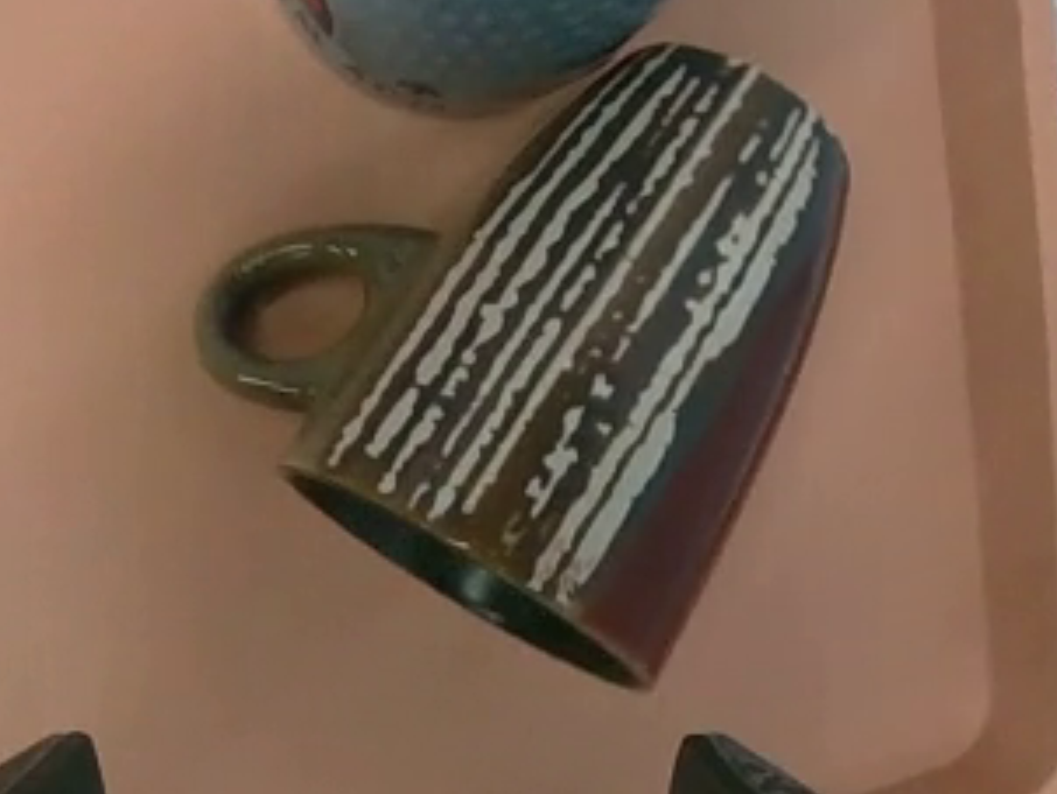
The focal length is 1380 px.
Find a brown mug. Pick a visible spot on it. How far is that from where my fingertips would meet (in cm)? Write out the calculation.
Where the fingertips would meet: at (375, 777), depth ≈ 14.9 cm
Brown mug: at (544, 407), depth ≈ 18.7 cm
Ahead = object depth - fingertip depth = 18.7 - 14.9 = 3.8 cm
Right of the fingertips ≈ 2.3 cm
Down from the fingertips ≈ -4.5 cm
Straight-line distance = √(ahead² + right² + down²) = √(3.8² + 2.3² + (-4.5)²) = 6.3 cm
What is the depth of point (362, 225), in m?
0.23
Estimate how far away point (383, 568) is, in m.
0.25
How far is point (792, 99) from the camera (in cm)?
20.0
